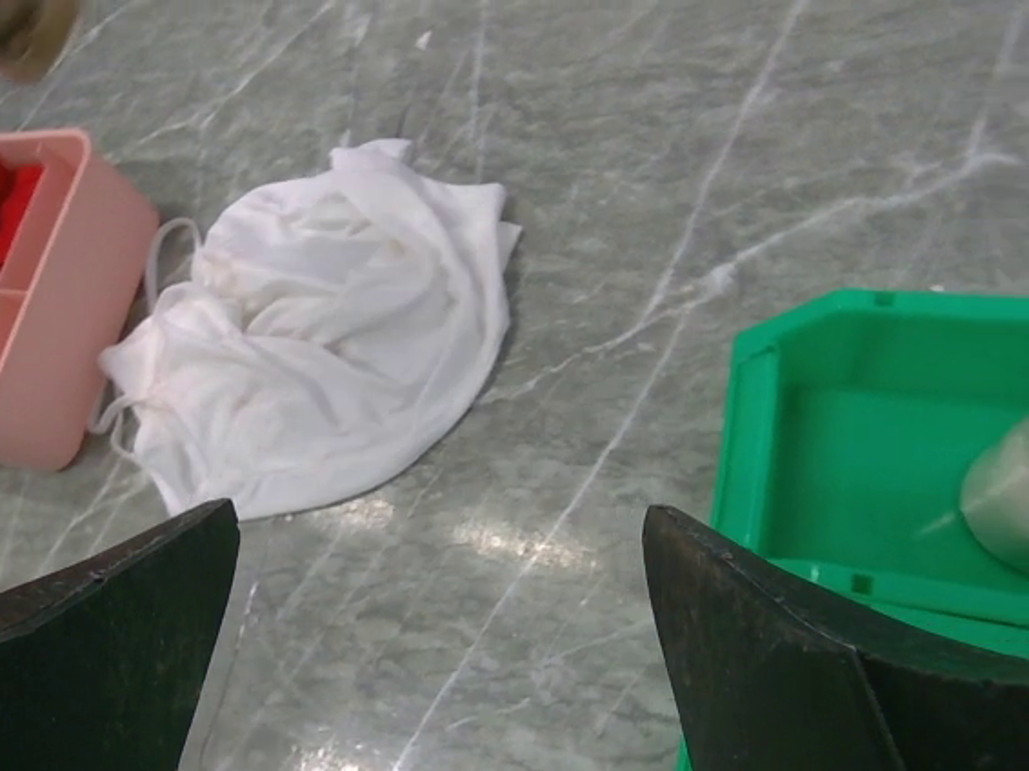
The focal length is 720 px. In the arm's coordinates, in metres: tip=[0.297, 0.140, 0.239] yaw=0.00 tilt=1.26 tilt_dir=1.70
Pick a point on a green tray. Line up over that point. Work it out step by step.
Green tray: at (869, 395)
Going straight down, the gripper lands at: (620, 625)
Error right in the picture ≈ 0.126 m
Error up in the picture ≈ 0.102 m
Picture right, in the arm's axes = (cos(yaw), sin(yaw)) = (cos(0.00), sin(0.00)) = (1.000, 0.000)
Picture up, in the arm's axes = (-sin(yaw), cos(yaw)) = (0.000, 1.000)
Move = error right · picture right + error up · picture up = 0.126 · (1.000, 0.000) + 0.102 · (0.000, 1.000) = (0.126, 0.102) m
Goal = tip + move = (0.297, 0.140) + (0.126, 0.102) = (0.423, 0.242) m
Length of the move = √(0.126² + 0.102²) = 0.162 m
Lined up before moving (within 0.02 m)? 0.162 ≥ 0.02, so no
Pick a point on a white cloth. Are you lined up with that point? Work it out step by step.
White cloth: at (328, 340)
Going straight down, the gripper lands at: (620, 625)
Error right in the picture ≈ -0.160 m
Error up in the picture ≈ 0.170 m
Picture right, in the arm's axes = (cos(yaw), sin(yaw)) = (cos(0.00), sin(0.00)) = (1.000, 0.000)
Picture up, in the arm's axes = (-sin(yaw), cos(yaw)) = (0.000, 1.000)
Move = error right · picture right + error up · picture up = -0.160 · (1.000, 0.000) + 0.170 · (0.000, 1.000) = (-0.160, 0.170) m
Goal = tip + move = (0.297, 0.140) + (-0.160, 0.170) = (0.137, 0.310) m
Length of the move = √((-0.160)² + 0.170²) = 0.233 m
Lined up (within 0.02 m)? 0.233 ≥ 0.02, so no
